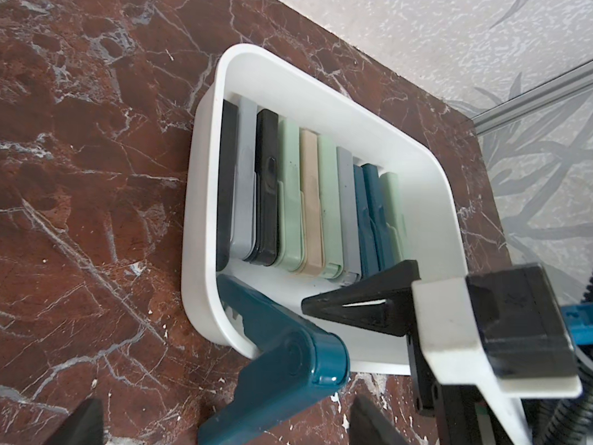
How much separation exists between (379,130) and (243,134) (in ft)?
0.60

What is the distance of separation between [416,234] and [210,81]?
0.33 meters

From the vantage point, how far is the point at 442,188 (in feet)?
1.69

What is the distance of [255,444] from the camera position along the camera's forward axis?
1.004ft

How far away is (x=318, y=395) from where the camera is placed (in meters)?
0.20

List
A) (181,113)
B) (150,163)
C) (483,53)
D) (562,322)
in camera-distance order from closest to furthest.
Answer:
(562,322) < (150,163) < (181,113) < (483,53)

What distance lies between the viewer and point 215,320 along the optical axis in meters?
0.23

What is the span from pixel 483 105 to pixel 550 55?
137mm

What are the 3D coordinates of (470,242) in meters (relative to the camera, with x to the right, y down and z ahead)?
(0.282, 0.030, 0.696)

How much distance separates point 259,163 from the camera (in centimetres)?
34.4

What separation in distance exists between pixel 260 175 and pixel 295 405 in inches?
7.42

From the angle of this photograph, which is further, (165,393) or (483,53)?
(483,53)

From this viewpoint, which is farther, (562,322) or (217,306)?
(217,306)

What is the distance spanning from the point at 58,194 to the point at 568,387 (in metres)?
0.29

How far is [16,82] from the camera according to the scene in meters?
0.23

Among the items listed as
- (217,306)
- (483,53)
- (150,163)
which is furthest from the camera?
(483,53)

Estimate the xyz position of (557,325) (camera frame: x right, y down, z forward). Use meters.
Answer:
(0.085, 0.032, 0.146)

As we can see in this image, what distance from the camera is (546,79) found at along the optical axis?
2.703 feet

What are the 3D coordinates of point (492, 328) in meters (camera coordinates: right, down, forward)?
(0.066, 0.035, 0.148)

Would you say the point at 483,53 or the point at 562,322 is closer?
the point at 562,322

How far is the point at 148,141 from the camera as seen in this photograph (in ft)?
0.99

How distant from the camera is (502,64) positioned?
0.76m

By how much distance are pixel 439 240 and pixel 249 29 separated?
33.9 cm
